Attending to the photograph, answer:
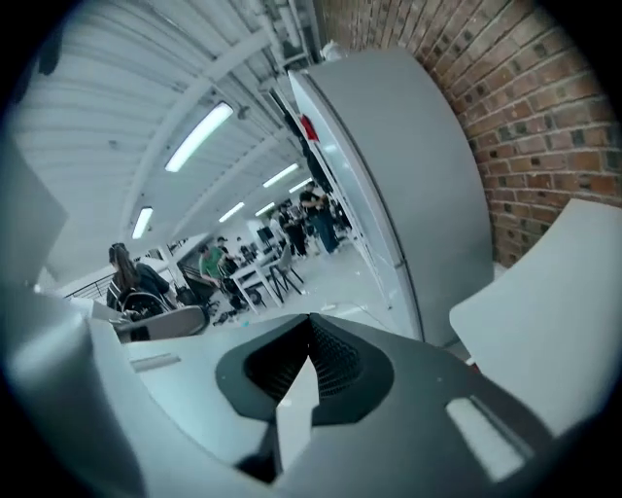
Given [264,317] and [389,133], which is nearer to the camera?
[389,133]

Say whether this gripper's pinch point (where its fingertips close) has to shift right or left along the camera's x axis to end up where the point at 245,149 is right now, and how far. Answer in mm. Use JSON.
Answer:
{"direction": "left", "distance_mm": 1383}

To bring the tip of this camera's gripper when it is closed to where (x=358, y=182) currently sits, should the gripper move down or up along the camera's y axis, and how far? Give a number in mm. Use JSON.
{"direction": "up", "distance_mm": 253}

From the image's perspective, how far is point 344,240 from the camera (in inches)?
149.47

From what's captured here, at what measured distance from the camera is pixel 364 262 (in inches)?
84.76

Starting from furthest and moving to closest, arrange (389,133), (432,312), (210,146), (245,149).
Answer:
(245,149)
(210,146)
(432,312)
(389,133)

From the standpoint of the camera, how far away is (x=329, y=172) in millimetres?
944

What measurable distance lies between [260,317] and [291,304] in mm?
561

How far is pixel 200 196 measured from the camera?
319.5cm

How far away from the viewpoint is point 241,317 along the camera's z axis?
238.7cm

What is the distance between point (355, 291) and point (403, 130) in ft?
5.173

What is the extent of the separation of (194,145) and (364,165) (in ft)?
7.007

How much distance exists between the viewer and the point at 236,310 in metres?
2.752

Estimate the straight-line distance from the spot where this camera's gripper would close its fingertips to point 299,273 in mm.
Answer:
3140

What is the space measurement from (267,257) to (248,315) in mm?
1169

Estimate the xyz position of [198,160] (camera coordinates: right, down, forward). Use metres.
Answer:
(-2.077, -1.507, 2.088)

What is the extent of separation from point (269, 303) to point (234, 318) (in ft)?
2.839

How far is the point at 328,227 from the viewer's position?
3.217m

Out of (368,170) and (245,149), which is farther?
(245,149)

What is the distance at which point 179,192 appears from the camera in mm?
2440

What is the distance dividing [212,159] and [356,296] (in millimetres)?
3372

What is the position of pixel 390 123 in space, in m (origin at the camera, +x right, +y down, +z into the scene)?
(0.273, -0.414, 0.384)

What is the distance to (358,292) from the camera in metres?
1.576

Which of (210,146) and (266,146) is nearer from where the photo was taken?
(210,146)

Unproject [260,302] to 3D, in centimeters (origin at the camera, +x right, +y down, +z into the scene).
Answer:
(-97.9, 117.2, 263.2)

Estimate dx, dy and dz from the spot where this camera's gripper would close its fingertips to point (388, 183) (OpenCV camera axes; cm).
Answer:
(26.7, -25.3, 33.4)

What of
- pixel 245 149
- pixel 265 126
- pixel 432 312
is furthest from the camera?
pixel 245 149
